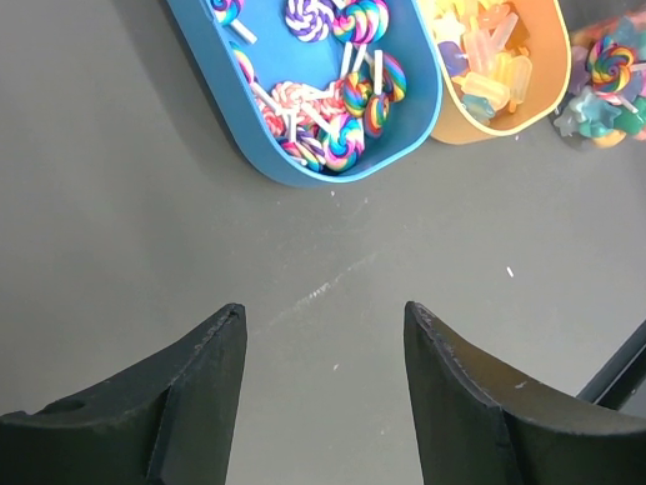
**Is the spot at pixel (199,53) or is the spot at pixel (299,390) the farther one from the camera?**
The spot at pixel (299,390).

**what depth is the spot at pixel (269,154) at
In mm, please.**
Roughly 207 mm.

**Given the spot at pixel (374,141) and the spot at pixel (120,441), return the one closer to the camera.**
The spot at pixel (120,441).

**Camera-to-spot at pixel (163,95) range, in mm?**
Roughly 220 mm.

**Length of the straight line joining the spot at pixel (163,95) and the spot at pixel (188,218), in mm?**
Roughly 56 mm.

